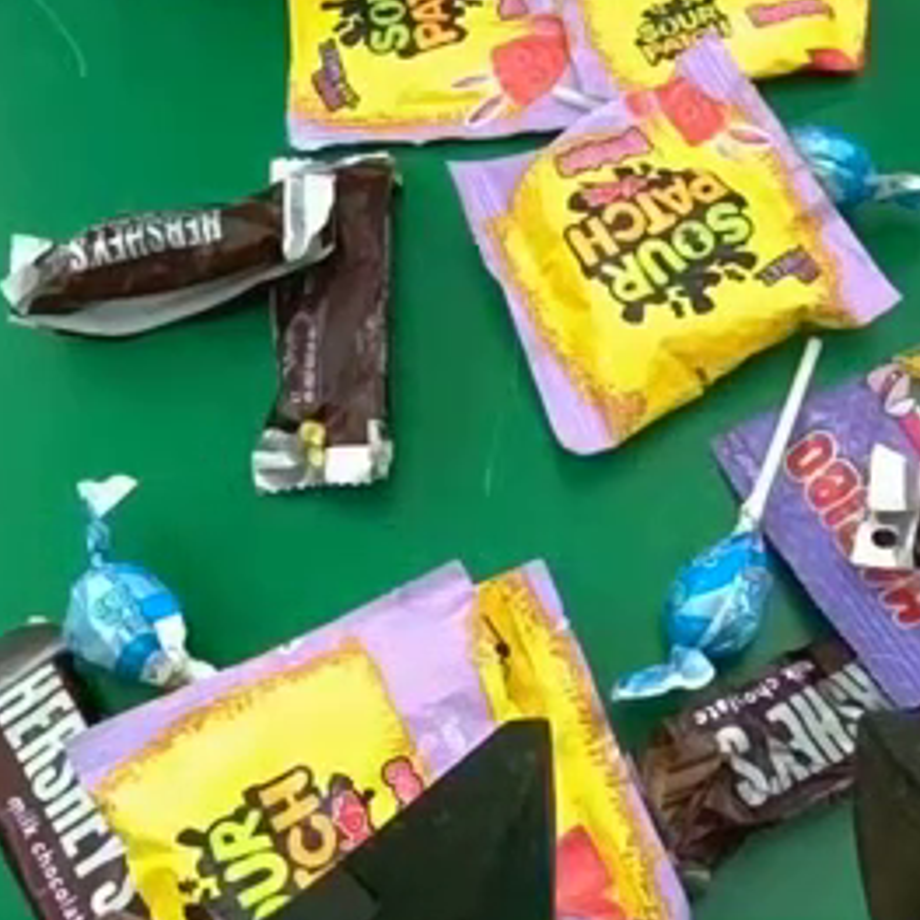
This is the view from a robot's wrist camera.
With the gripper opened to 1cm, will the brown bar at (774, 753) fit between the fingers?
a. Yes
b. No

b. No

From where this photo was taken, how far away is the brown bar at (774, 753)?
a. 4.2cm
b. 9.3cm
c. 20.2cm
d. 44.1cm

c. 20.2cm

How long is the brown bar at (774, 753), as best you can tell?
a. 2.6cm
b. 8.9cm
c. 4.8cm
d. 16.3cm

c. 4.8cm

